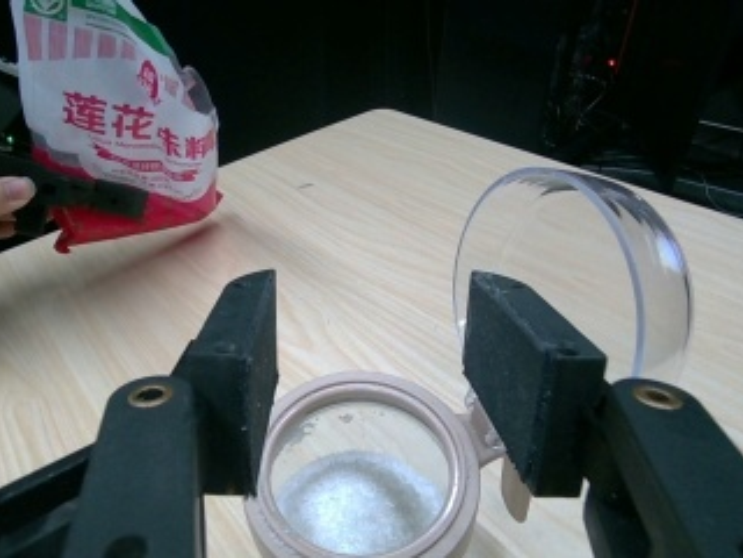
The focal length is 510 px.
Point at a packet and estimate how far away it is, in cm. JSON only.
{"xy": [119, 110], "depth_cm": 32.0}
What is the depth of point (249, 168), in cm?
57.0
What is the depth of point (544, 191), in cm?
15.4
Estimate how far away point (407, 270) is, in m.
0.40
